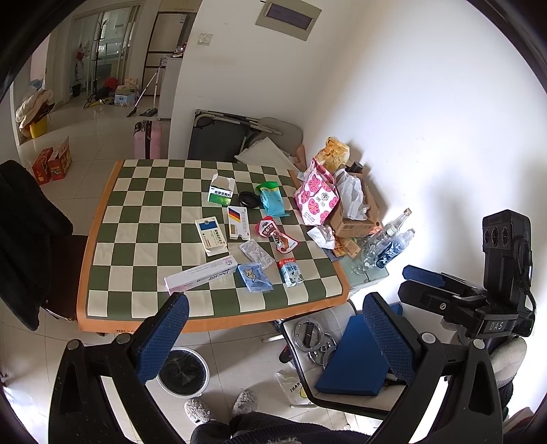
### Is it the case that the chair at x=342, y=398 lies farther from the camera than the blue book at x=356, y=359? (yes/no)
no

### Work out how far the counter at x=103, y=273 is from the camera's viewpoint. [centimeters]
~43.1 cm

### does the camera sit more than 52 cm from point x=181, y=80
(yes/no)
yes

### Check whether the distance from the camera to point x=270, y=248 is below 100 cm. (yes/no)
yes

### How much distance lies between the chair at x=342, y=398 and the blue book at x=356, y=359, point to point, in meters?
~0.181 m

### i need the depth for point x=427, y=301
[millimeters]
~115 mm

